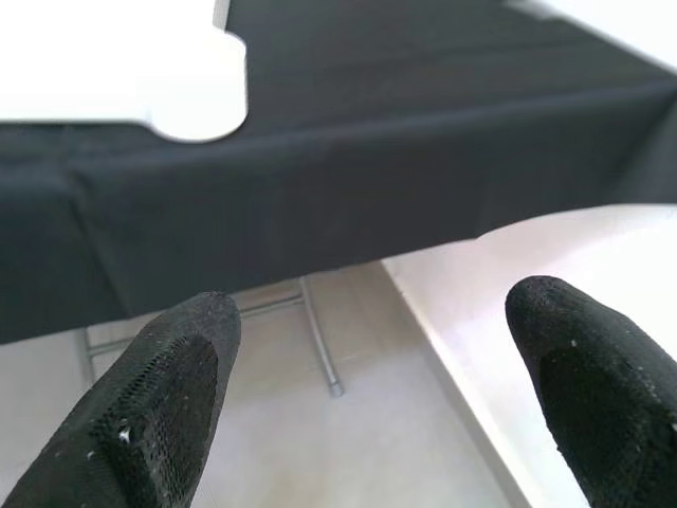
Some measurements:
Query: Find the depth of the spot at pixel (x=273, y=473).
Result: 86.9 centimetres.
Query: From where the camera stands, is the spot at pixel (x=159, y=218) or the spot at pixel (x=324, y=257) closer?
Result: The spot at pixel (x=159, y=218).
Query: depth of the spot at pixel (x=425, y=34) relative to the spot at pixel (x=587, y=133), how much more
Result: 6.9 centimetres.
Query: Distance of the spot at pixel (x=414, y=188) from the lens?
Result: 31.8 centimetres.
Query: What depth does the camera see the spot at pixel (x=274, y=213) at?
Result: 27.6 centimetres.
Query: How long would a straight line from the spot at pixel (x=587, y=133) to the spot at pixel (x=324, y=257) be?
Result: 24.5 centimetres.
